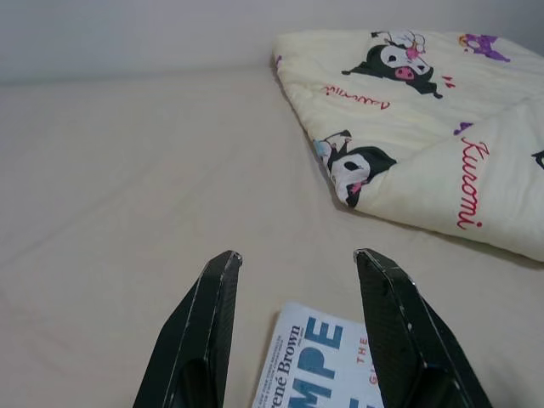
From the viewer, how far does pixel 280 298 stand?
436 millimetres

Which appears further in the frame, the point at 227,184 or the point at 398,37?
the point at 398,37

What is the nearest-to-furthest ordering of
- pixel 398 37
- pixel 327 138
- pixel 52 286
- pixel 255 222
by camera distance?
pixel 52 286
pixel 255 222
pixel 327 138
pixel 398 37

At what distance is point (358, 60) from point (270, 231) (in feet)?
1.659

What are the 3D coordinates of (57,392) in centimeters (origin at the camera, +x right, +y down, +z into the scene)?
(-21.8, 18.8, 35.5)

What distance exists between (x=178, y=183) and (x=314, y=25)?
0.544m

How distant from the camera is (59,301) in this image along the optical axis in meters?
0.419

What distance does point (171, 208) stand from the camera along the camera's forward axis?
20.83 inches

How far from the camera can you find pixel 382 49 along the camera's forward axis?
0.806 metres

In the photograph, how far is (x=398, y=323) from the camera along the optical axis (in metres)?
0.079

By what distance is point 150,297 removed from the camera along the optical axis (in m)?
0.428

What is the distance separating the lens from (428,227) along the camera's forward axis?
51.6 cm

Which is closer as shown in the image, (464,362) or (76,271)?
(464,362)

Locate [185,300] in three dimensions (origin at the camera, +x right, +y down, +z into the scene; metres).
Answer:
(-0.020, 0.022, 0.082)

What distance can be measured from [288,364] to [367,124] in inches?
17.19

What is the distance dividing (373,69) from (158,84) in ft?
1.602

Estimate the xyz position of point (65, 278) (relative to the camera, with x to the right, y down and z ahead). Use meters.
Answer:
(-0.262, 0.091, 0.440)

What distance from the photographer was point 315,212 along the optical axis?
54.3cm

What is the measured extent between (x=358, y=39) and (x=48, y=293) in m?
0.801

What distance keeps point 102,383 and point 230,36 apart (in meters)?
0.737

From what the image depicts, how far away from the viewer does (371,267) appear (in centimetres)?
10.0

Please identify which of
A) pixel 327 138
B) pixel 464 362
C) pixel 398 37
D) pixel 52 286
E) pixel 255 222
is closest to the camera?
pixel 464 362

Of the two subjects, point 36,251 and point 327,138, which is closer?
point 36,251
